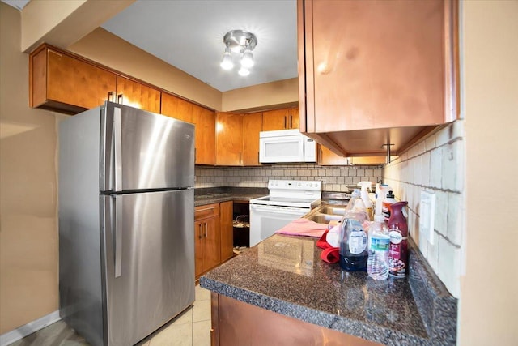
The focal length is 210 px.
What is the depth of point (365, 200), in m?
1.34
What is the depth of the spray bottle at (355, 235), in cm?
74.2
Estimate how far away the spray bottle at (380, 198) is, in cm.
86.5
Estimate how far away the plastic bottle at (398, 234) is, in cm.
69.3
